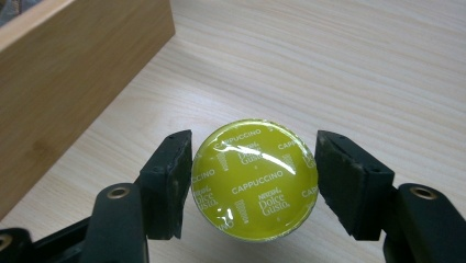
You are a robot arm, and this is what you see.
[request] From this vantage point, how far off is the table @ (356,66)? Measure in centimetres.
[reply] 21.4 centimetres
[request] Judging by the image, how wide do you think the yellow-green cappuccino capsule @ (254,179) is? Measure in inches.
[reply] 1.8 inches
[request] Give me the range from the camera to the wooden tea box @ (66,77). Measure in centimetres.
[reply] 13.9 centimetres
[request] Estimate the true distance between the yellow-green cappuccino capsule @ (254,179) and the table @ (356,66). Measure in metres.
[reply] 0.182 metres
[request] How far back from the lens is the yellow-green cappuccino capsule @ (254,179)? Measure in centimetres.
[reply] 8.6 centimetres
